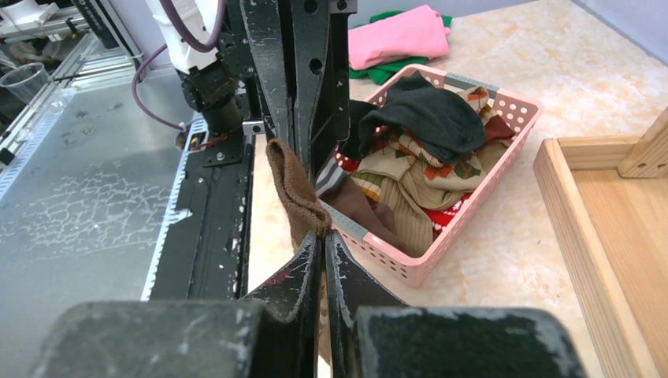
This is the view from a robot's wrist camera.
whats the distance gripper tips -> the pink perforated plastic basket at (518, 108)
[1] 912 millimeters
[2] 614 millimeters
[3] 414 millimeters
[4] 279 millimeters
3
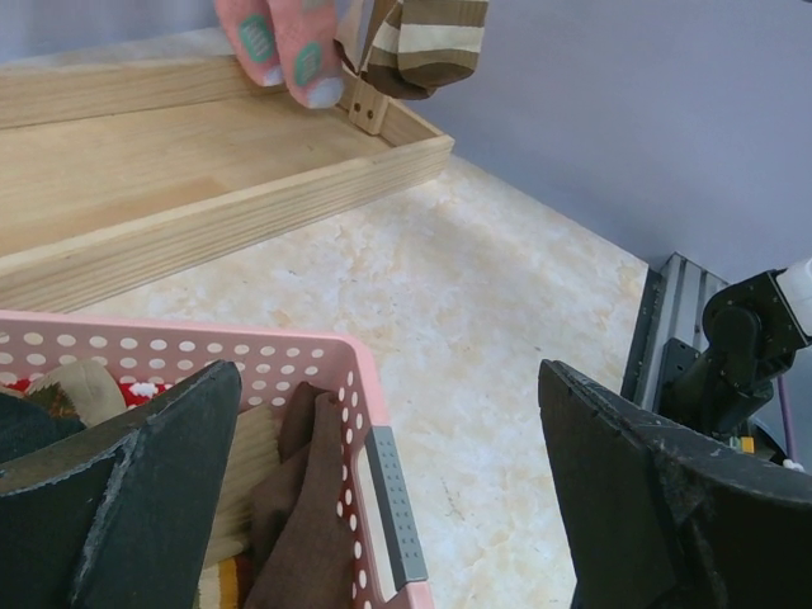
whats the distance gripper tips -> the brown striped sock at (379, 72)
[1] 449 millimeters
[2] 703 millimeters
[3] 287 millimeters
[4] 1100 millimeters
1
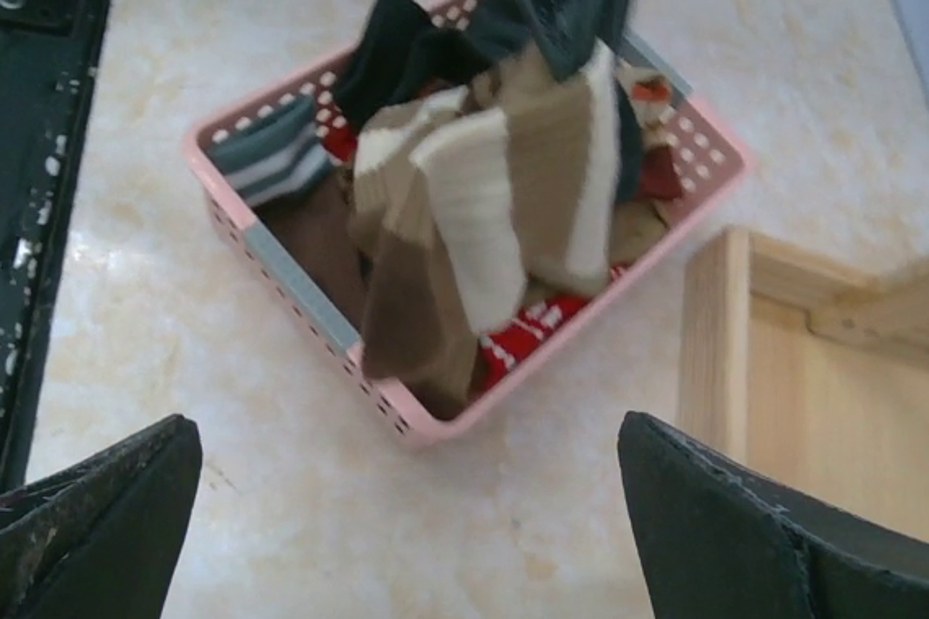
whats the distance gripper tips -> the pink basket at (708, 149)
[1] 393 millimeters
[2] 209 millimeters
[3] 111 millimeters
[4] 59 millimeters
1
